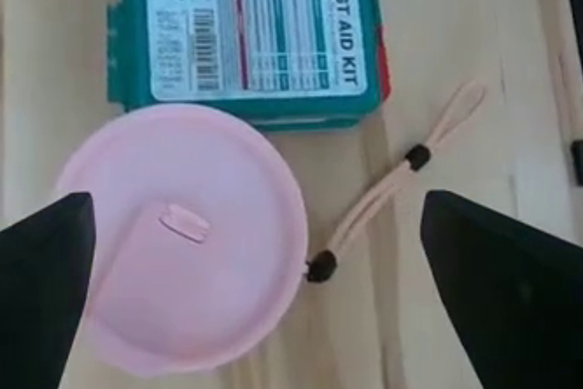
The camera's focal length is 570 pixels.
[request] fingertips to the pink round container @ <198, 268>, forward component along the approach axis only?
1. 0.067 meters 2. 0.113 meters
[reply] 1. 0.067 meters
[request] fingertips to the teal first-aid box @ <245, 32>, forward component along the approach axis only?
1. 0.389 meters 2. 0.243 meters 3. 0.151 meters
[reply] 3. 0.151 meters
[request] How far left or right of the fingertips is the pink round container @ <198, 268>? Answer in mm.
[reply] left 15 millimeters
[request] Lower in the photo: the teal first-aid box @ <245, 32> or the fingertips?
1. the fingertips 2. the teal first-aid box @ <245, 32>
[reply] 1. the fingertips
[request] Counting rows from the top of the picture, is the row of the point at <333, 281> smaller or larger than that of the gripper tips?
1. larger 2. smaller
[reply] 1. larger
